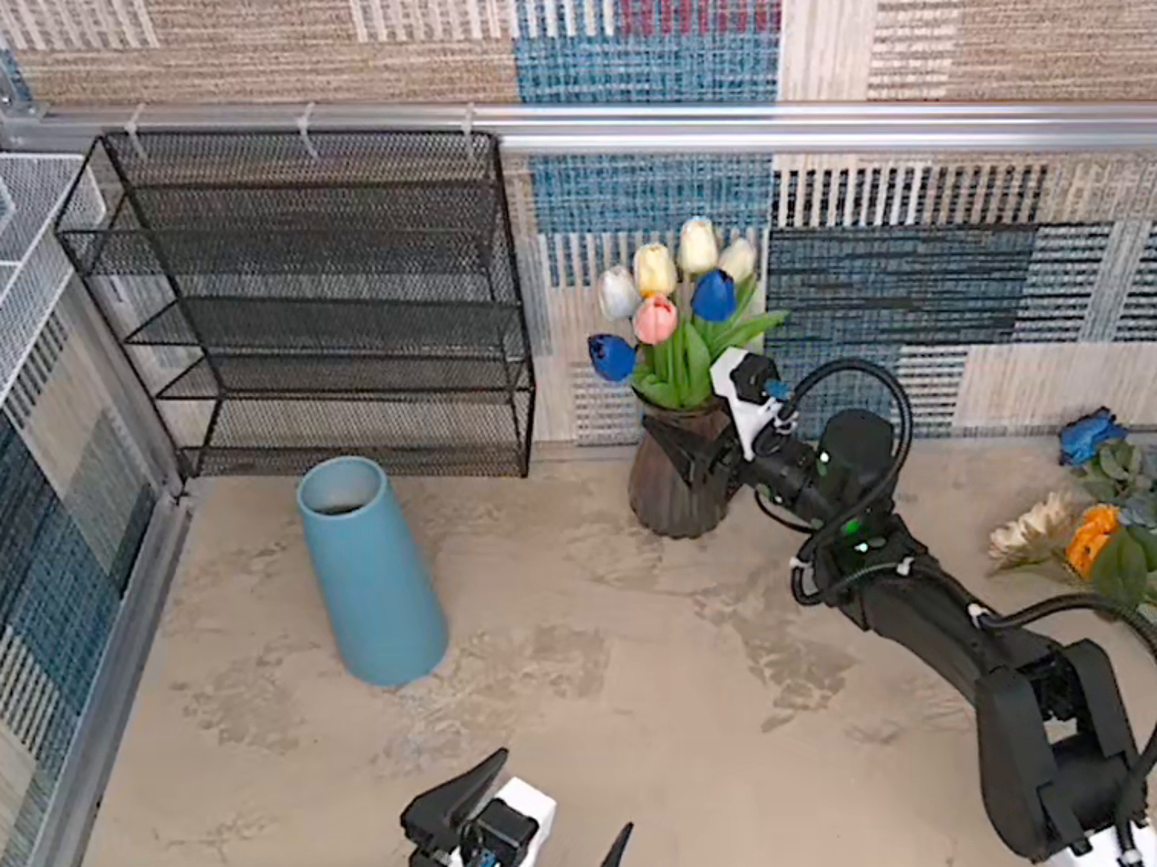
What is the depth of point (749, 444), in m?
0.975
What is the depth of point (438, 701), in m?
1.040
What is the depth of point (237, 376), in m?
1.162
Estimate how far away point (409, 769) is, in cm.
99.6
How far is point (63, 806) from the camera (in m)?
1.024
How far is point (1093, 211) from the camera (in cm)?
108.6
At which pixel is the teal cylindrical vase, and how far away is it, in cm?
(377, 586), 96.6 cm
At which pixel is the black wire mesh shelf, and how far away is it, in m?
(285, 305), 1.130 m
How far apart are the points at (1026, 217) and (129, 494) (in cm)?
93.8
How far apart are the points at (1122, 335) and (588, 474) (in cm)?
57.1
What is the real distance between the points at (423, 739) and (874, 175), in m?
0.644
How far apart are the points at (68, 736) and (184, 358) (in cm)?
38.0
